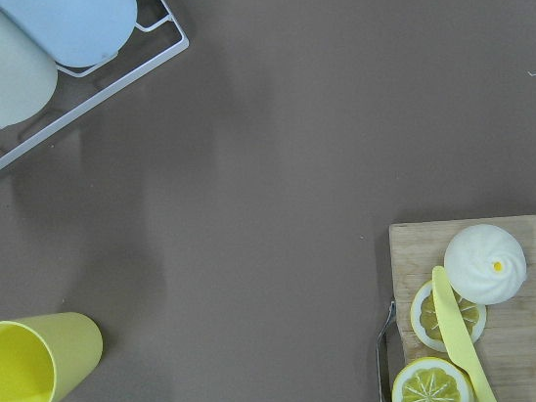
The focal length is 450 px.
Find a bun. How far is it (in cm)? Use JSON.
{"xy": [485, 263], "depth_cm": 32.3}
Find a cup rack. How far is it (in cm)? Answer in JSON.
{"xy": [127, 77], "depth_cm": 40.5}
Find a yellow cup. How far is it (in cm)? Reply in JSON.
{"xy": [39, 364], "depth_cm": 37.5}
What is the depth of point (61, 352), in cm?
32.2
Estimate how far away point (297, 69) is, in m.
0.40
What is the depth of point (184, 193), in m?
0.40
